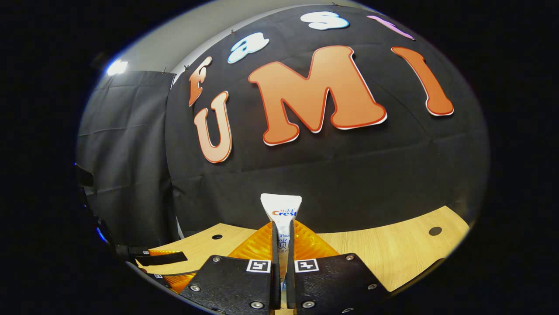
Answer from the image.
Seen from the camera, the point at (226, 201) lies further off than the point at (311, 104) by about 27.2 cm.
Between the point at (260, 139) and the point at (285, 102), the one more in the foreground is the point at (285, 102).
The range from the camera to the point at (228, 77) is 46.1 cm.
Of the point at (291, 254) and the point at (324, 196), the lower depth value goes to the point at (291, 254).
